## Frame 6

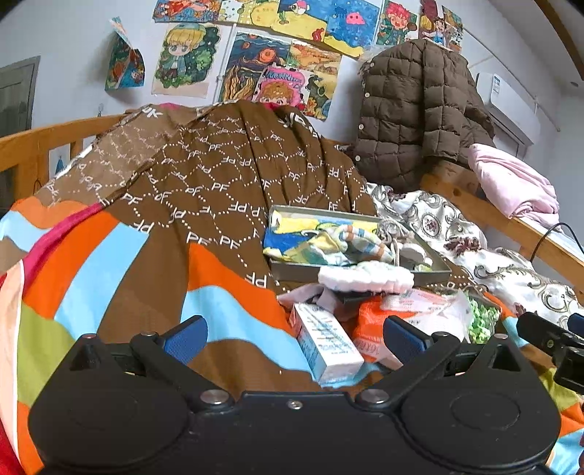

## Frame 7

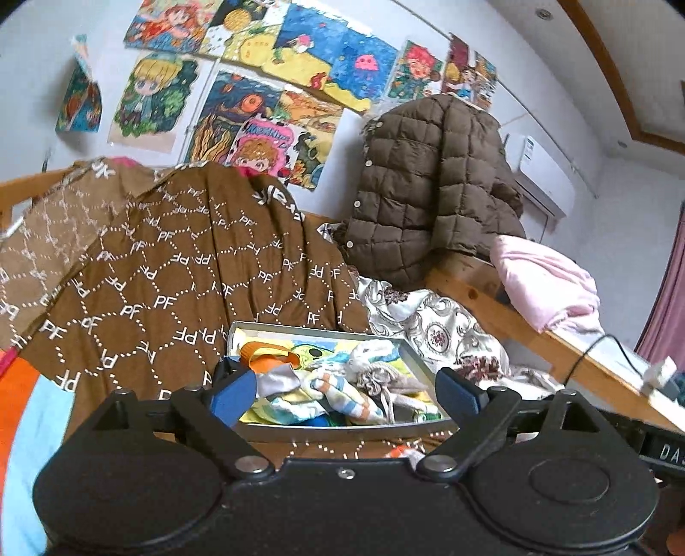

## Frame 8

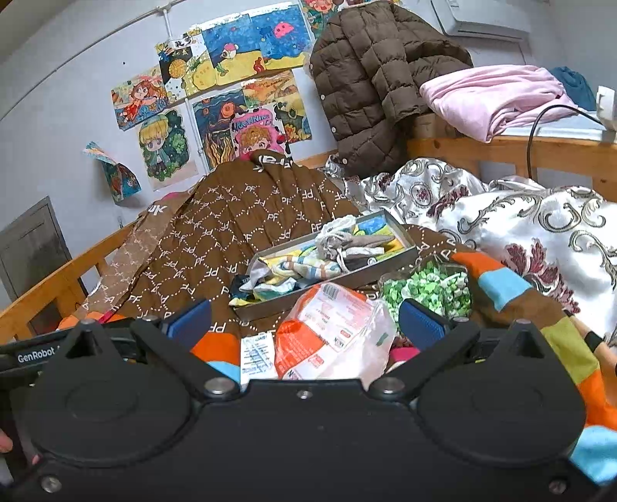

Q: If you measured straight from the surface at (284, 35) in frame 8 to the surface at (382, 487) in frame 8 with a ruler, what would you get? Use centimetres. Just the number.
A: 175.2
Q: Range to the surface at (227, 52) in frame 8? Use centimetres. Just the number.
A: 123.0
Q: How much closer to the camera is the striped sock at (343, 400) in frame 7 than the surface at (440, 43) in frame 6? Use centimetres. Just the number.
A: 68.9
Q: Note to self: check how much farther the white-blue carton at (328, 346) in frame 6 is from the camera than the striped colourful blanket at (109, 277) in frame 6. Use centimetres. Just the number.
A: 6.6
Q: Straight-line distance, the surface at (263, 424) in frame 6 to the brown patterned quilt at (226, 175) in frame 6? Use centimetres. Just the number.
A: 57.5
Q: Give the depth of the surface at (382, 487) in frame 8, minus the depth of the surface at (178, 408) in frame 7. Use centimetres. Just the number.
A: -4.6
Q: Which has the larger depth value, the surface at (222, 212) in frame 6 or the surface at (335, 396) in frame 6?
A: surface at (222, 212) in frame 6
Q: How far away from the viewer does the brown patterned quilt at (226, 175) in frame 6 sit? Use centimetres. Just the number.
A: 56.8
